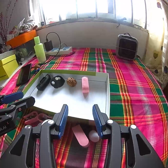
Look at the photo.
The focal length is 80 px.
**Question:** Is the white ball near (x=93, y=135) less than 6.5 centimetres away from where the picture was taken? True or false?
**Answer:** false

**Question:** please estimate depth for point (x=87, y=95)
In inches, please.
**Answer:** 9 inches

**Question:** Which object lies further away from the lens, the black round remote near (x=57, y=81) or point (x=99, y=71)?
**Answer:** point (x=99, y=71)

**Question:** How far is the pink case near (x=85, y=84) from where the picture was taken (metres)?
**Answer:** 0.21 metres

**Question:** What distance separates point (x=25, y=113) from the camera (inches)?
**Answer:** 7 inches

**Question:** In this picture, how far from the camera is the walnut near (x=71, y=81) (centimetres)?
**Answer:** 23 centimetres

